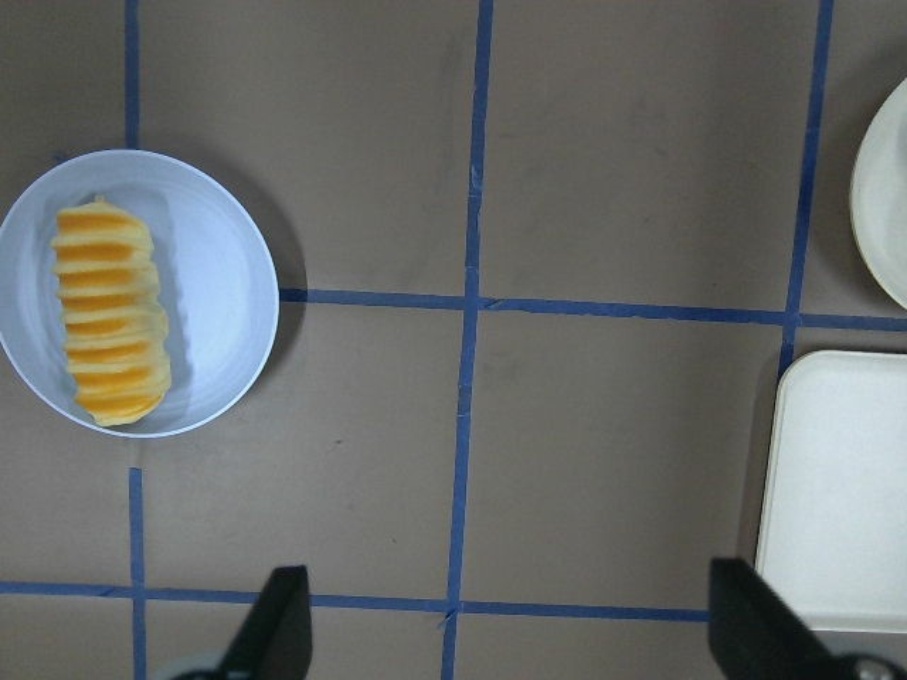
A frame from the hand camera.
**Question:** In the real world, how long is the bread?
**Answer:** Around 0.154m

